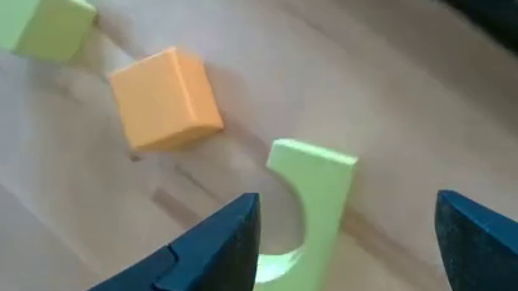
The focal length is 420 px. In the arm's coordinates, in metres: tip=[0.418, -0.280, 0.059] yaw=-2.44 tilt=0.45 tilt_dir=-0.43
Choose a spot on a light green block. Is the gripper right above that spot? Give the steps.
Light green block: at (314, 167)
Spot straight below the gripper: (368, 189)
Error right in the image ≈ -0.016 m
Error up in the image ≈ 0.011 m
Image right, in the arm's axes = (cos(yaw), sin(yaw)) = (cos(-2.44), sin(-2.44)) = (-0.764, -0.645)
Image up, in the arm's axes = (-sin(yaw), cos(yaw)) = (0.645, -0.764)
Move = error right × image right + error up × image up = -0.016 × (-0.764, -0.645) + 0.011 × (0.645, -0.764) = (0.019, 0.002) m
New position = tip + move = (0.418, -0.280) + (0.019, 0.002) = (0.437, -0.278) m
Length of the move = √(0.019² + 0.002²) = 0.019 m
Lined up (within 0.02 m)? 0.019 < 0.02, so yes
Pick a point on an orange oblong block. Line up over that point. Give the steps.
Orange oblong block: at (161, 87)
Spot straight below the gripper: (368, 189)
Error right in the image ≈ -0.072 m
Error up in the image ≈ 0.039 m
Image right, in the arm's axes = (cos(yaw), sin(yaw)) = (cos(-2.44), sin(-2.44)) = (-0.764, -0.645)
Image up, in the arm's axes = (-sin(yaw), cos(yaw)) = (0.645, -0.764)
Move = error right × image right + error up × image up = -0.072 × (-0.764, -0.645) + 0.039 × (0.645, -0.764) = (0.080, 0.017) m
New position = tip + move = (0.418, -0.280) + (0.080, 0.017) = (0.498, -0.263) m
Length of the move = √(0.080² + 0.017²) = 0.082 m
Lined up before the move (within 0.02 m)? 0.082 ≥ 0.02, so no
